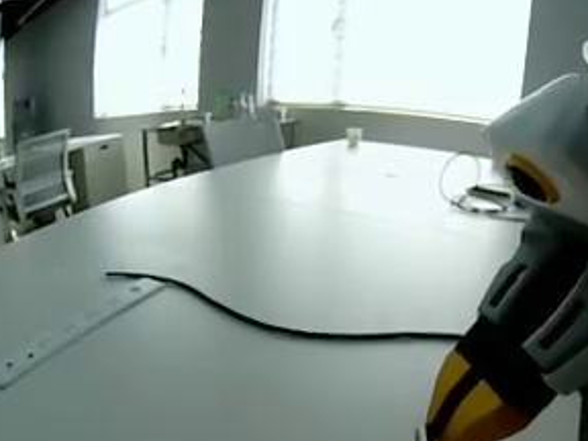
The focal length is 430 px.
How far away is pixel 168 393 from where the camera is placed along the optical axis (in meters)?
0.397

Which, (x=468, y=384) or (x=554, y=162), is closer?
(x=554, y=162)

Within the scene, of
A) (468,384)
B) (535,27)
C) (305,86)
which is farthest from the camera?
(305,86)

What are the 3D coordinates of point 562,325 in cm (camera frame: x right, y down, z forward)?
(11.2, 4.2, 15.3)

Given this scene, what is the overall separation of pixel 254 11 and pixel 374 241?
2.861 meters

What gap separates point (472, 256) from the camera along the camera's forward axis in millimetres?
698

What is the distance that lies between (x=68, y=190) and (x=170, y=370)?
3.171 metres

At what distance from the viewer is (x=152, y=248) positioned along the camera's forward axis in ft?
2.603

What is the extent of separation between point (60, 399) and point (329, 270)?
1.391ft

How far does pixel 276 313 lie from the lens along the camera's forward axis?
1.753 ft

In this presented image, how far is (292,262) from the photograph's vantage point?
689mm

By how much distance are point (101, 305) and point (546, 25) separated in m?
2.386

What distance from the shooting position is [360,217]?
0.916 metres

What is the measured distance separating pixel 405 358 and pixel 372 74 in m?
2.557

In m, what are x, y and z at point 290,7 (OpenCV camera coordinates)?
(-0.122, -1.583, 2.952)

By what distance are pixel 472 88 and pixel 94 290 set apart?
2.350 metres

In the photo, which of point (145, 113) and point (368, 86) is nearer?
point (368, 86)

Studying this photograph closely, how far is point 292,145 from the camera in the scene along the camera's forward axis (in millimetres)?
3109

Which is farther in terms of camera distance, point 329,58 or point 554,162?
point 329,58

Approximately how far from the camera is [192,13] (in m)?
3.477

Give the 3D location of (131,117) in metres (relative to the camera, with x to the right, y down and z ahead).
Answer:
(-1.711, -1.102, 4.182)

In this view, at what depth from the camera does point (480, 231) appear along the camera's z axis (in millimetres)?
829

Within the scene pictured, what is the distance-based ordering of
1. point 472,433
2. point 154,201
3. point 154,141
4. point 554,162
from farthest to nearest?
point 154,141
point 154,201
point 472,433
point 554,162
